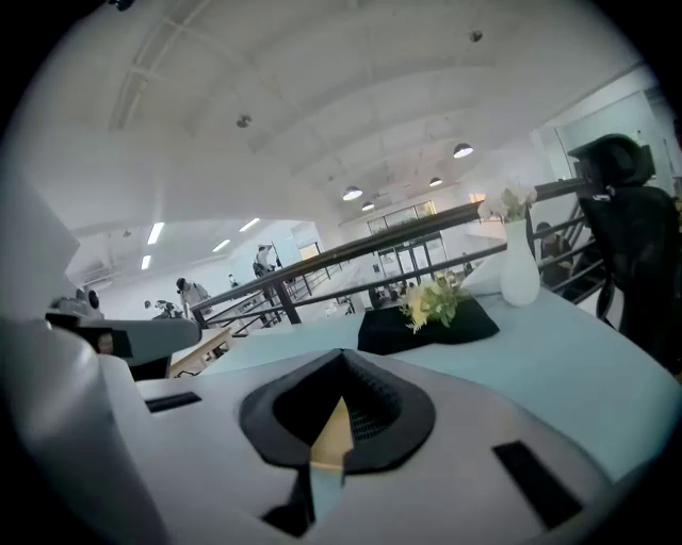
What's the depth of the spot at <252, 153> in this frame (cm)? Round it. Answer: 284 centimetres
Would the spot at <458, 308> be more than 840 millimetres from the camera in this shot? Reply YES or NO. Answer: NO
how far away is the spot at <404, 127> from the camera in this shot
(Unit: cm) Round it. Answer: 338 centimetres
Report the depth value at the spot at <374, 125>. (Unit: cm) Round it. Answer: 320 centimetres
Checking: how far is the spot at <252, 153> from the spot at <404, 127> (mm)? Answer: 4013 millimetres
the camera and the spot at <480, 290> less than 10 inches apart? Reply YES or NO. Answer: NO
